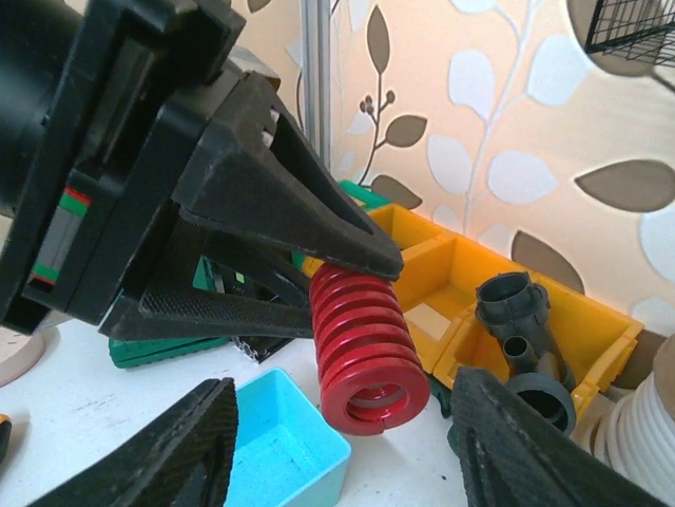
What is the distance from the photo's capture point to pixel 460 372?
0.09 m

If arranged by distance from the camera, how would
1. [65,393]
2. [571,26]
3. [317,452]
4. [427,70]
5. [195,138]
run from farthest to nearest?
[427,70] → [65,393] → [571,26] → [317,452] → [195,138]

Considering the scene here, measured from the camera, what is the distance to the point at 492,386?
3.11 inches

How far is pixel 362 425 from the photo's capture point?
110mm

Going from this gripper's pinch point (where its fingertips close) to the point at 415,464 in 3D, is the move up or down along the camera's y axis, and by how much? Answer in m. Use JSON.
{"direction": "down", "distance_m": 0.155}

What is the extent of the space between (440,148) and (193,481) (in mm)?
525

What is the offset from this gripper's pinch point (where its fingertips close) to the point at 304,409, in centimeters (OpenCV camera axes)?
(-2.7, 10.3, 25.9)

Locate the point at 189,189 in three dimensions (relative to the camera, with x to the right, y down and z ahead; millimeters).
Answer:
(-31, -13, 88)

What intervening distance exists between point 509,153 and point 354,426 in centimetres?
44.0

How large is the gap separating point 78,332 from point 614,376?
1.987ft

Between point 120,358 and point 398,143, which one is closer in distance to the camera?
point 120,358

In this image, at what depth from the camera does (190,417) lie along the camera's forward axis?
0.07 meters

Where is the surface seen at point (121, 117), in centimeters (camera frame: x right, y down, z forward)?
(-4.4, -2.8, 8.4)

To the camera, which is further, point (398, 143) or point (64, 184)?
point (398, 143)

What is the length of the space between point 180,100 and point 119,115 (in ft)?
0.04

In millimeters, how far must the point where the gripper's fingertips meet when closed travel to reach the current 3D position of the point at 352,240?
40

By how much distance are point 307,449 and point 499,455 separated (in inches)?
13.24

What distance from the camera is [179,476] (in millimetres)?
66

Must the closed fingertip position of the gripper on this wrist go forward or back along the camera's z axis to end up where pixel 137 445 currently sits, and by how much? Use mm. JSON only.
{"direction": "back", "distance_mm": 34}

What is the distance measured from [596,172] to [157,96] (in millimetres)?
439

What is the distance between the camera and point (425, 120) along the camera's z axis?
0.55m

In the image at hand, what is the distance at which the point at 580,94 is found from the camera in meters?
0.39

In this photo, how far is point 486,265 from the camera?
1.730 feet

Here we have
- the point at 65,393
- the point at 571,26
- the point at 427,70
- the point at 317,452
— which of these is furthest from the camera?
the point at 427,70

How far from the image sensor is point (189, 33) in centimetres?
8.8

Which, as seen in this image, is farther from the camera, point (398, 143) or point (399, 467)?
point (398, 143)

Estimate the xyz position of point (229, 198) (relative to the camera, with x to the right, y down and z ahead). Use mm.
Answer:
(-23, -12, 91)
